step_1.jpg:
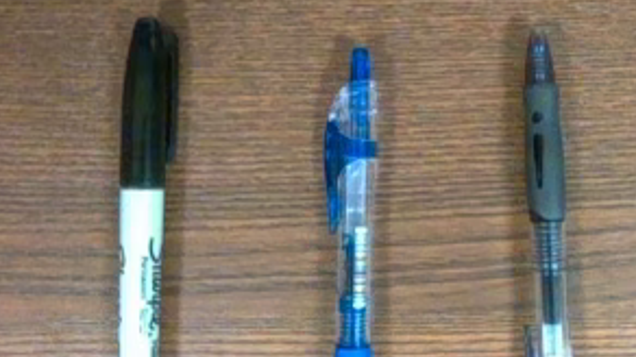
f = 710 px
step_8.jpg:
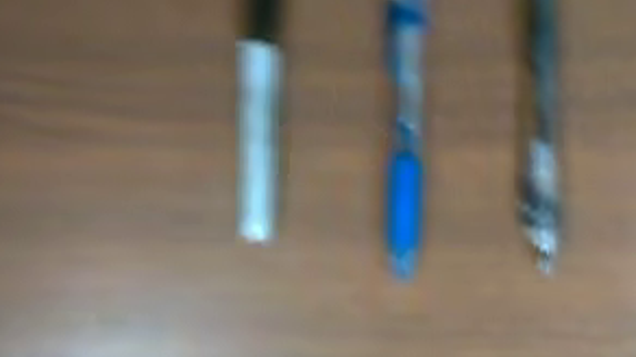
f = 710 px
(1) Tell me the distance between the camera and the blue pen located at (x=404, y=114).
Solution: Roughly 30.4 cm.
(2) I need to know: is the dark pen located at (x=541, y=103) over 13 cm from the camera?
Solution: Yes.
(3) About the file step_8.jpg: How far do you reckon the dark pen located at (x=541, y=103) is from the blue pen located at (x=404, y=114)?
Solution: Roughly 5.9 cm.
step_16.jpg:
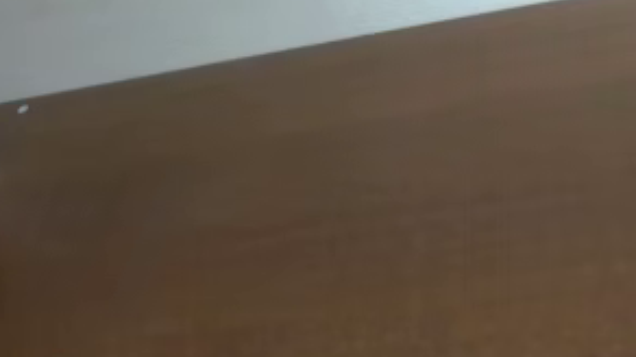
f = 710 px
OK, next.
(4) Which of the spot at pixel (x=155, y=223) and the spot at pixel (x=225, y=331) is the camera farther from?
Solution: The spot at pixel (x=155, y=223).
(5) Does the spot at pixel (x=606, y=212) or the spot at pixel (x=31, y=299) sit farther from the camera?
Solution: The spot at pixel (x=31, y=299).
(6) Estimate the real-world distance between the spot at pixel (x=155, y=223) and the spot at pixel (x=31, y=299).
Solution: Roughly 7.9 cm.
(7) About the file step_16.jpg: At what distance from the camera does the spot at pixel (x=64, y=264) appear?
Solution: Roughly 45.9 cm.
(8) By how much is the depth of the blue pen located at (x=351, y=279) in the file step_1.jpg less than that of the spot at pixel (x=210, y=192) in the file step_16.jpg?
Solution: 26.8 cm.
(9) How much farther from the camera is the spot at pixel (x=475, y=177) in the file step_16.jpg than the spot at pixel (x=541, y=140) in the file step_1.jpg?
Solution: 20.4 cm.
